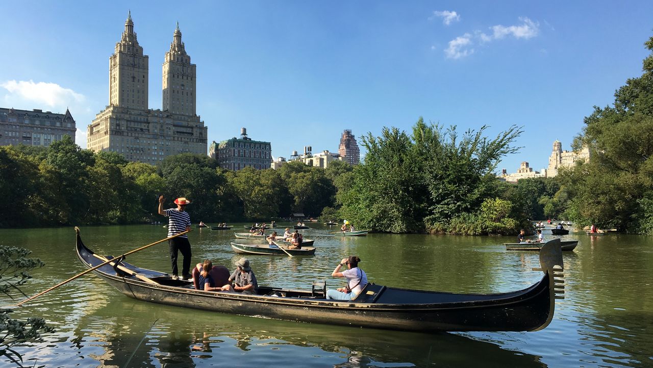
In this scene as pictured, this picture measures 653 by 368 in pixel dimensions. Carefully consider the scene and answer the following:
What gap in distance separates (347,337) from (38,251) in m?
18.8

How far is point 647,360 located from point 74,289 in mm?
12070

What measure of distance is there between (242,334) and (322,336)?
137cm

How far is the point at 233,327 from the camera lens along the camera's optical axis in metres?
8.83

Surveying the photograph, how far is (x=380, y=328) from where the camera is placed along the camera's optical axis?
27.3ft

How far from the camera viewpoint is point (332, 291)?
9.00m

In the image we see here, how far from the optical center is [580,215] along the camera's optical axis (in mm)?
42031

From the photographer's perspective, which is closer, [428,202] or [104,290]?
[104,290]

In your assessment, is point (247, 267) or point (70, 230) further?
point (70, 230)

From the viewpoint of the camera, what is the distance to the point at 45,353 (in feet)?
23.7

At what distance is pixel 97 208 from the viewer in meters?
57.2

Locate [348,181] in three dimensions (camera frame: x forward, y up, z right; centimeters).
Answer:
(7556, 31, 340)

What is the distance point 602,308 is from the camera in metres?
10.2

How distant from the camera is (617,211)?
1427 inches

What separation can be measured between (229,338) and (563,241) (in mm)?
21746

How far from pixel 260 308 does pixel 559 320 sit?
5.64 metres

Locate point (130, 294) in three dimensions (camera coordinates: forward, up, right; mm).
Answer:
(10805, -2414, -4297)

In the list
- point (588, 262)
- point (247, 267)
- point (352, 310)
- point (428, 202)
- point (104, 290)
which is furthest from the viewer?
point (428, 202)

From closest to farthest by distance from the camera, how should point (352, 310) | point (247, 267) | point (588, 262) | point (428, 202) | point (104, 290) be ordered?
point (352, 310)
point (247, 267)
point (104, 290)
point (588, 262)
point (428, 202)

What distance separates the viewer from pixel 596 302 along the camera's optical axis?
10852 millimetres

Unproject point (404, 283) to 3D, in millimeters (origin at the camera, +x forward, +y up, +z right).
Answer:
(13648, -2753, 2167)

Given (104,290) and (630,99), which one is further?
(630,99)

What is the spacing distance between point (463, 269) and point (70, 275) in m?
12.4
